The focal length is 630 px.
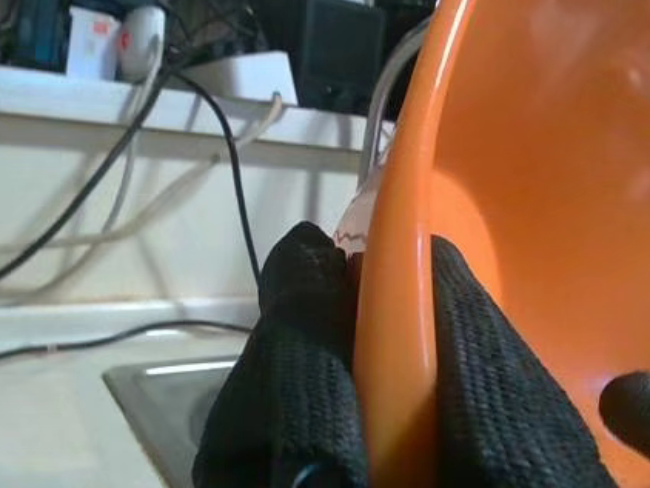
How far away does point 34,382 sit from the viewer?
48.6 cm

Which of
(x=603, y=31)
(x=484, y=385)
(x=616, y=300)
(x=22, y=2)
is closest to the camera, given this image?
(x=484, y=385)

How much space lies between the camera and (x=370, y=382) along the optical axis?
6.4cm

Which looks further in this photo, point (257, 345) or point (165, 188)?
point (165, 188)

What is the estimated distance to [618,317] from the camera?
0.209 meters

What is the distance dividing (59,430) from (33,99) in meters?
0.260

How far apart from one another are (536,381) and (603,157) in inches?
6.04

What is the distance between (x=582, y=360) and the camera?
0.206 m

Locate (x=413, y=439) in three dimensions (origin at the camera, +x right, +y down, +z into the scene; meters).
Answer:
(0.009, 0.020, 0.063)

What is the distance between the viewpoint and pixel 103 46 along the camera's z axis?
570 mm

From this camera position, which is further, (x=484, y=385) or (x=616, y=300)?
(x=616, y=300)

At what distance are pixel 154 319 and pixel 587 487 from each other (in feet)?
1.934

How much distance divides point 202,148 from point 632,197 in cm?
46.9

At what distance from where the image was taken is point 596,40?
6.70 inches

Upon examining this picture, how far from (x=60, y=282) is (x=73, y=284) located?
0.011m

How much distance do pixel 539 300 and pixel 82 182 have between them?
0.464 m

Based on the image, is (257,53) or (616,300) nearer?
(616,300)

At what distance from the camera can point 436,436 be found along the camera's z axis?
0.208 ft

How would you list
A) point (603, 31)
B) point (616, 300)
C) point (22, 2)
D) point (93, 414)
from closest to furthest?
point (603, 31)
point (616, 300)
point (93, 414)
point (22, 2)

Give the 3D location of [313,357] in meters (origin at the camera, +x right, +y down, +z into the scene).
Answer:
(-0.001, 0.012, 0.064)

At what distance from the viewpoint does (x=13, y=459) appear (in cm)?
38.3

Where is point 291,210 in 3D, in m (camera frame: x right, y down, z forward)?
(-0.038, -0.037, 0.686)

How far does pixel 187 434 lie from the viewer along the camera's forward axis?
1.459ft
